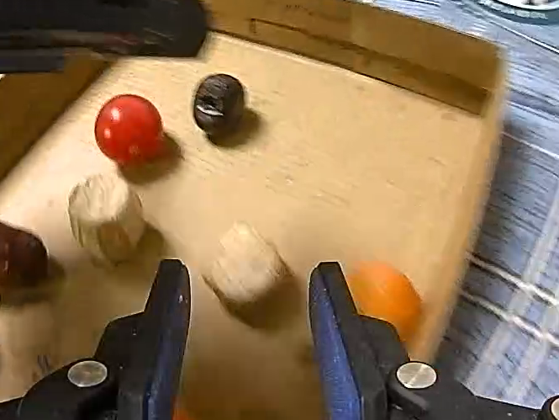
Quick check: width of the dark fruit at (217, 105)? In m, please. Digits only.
0.023
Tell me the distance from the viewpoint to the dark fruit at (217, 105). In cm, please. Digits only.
22.1
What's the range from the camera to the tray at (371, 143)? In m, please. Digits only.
0.222
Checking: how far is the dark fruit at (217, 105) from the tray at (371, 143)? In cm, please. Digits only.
6.9
